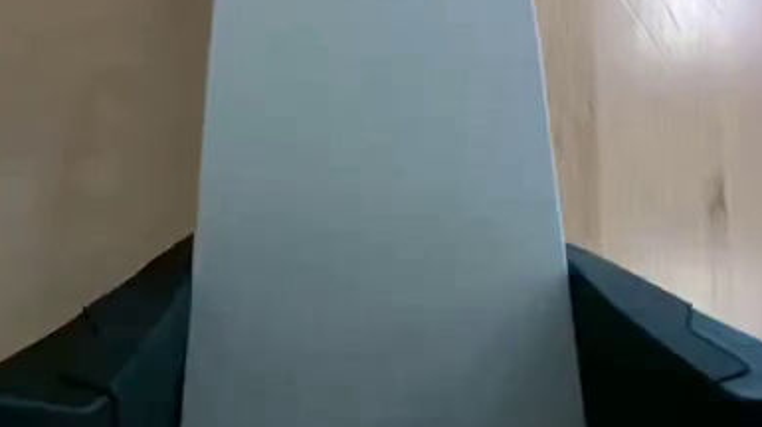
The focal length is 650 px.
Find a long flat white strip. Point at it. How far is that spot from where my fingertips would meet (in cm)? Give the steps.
Where the fingertips would meet: at (385, 268), depth ≈ 10.9 cm
Long flat white strip: at (377, 97), depth ≈ 8.6 cm
Ahead = object depth − fingertip depth = 8.6 − 10.9 = -2.3 cm
Right of the fingertips ≈ -0.3 cm
Down from the fingertips ≈ -2.7 cm
Straight-line distance = √(ahead² + right² + down²) = √((-2.3)² + (-0.3)² + (-2.7)²) = 3.6 cm
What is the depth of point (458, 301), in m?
0.08
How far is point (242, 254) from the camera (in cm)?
7.8
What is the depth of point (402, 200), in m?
0.08
